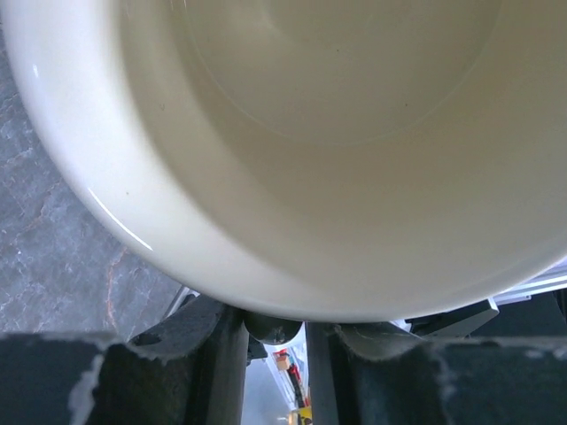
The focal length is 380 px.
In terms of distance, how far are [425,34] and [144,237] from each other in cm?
9.7

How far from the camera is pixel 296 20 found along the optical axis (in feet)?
0.38

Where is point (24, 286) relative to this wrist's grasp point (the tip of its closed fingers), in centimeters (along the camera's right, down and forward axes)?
(-24.7, 5.2, 21.4)

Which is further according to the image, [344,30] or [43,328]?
[43,328]

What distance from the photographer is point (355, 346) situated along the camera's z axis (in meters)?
0.07

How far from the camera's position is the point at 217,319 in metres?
0.09

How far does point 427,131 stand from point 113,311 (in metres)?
0.46

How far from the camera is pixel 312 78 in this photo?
0.396 ft

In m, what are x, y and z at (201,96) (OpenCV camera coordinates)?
(-0.023, -0.032, 0.106)

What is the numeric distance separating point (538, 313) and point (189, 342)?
3.024 feet

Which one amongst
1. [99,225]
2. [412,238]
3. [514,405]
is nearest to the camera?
[514,405]

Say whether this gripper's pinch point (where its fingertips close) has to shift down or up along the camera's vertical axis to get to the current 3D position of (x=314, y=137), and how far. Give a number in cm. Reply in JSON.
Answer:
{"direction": "up", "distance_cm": 4.3}

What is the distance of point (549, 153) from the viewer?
0.278ft

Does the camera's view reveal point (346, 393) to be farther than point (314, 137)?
No

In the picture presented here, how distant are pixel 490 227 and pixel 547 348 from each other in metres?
0.06

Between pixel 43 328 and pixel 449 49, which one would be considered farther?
pixel 43 328

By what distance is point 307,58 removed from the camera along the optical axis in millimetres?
120

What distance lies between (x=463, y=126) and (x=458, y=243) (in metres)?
0.04

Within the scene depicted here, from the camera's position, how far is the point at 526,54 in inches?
3.78

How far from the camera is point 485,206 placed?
8.8 cm

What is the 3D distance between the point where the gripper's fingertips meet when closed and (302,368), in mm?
951

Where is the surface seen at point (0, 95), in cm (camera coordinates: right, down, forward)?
(-29.8, -12.4, 39.7)

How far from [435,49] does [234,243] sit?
8.4cm

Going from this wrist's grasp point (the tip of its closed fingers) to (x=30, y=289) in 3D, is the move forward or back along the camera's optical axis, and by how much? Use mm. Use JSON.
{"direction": "forward", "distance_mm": 220}

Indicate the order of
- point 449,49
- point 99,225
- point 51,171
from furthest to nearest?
point 99,225
point 51,171
point 449,49

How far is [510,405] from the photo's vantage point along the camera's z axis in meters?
0.03

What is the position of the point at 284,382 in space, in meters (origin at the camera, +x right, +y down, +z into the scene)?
(0.003, 0.421, 0.946)
